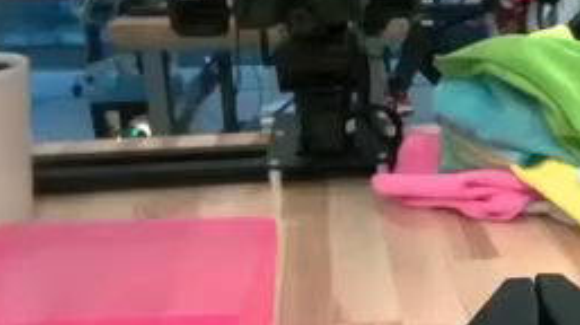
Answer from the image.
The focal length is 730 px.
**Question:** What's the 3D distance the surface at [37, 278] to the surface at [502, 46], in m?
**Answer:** 0.422 m

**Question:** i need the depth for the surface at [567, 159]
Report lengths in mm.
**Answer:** 594 mm

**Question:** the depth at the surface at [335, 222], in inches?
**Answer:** 25.5 in

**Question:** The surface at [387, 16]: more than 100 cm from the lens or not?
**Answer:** no

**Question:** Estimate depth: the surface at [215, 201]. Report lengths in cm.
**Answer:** 72.3 cm

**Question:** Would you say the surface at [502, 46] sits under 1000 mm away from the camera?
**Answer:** yes

